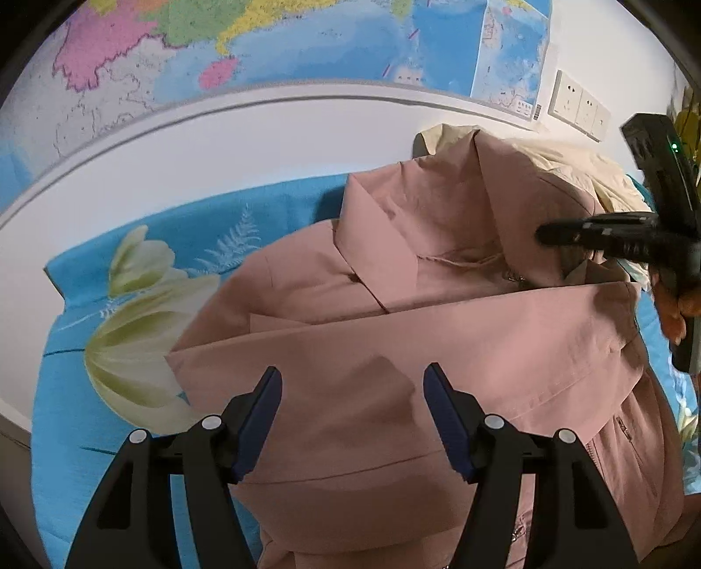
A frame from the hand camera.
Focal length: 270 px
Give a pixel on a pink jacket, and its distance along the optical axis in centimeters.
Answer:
<394, 350>, 13.7 centimeters
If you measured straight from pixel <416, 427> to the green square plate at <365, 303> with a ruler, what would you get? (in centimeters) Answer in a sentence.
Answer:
I don't see the green square plate anywhere in the frame.
